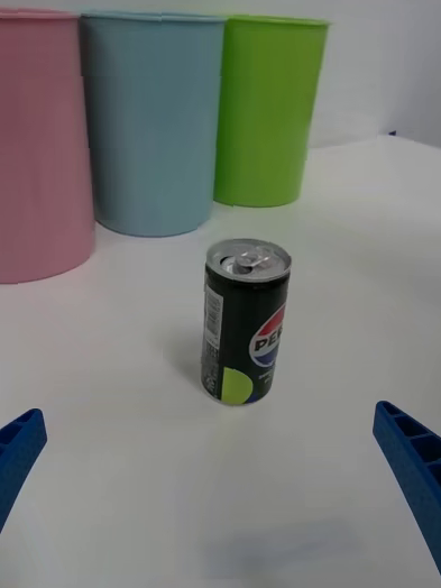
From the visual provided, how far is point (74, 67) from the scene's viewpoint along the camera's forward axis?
37.8 centimetres

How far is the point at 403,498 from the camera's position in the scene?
25.0 cm

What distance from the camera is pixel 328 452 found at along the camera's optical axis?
0.898 ft

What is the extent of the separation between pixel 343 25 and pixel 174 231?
20.96 inches

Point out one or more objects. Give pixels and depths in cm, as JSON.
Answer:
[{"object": "lime green bin", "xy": [268, 106], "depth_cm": 53.3}, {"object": "pink bin", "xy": [10, 141], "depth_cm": 35.5}, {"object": "light blue bin", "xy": [155, 120], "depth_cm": 44.4}, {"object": "small black Pepsi can", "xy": [245, 323], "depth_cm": 26.6}]

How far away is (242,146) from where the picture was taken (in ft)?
1.836

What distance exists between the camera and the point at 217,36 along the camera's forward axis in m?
0.438

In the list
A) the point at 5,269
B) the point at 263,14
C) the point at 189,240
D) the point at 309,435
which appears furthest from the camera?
the point at 263,14

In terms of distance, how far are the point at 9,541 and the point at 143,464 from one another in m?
0.077

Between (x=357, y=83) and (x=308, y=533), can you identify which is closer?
(x=308, y=533)

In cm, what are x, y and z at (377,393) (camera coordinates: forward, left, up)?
(31.9, -11.3, -7.2)

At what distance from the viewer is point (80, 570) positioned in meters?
0.209

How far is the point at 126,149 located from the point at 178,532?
0.369 m

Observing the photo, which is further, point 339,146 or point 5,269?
point 339,146

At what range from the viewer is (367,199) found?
0.656 metres

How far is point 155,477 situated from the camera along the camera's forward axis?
0.832 feet

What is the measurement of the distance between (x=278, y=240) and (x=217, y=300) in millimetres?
277

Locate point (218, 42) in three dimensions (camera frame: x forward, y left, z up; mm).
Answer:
(446, 2, 256)
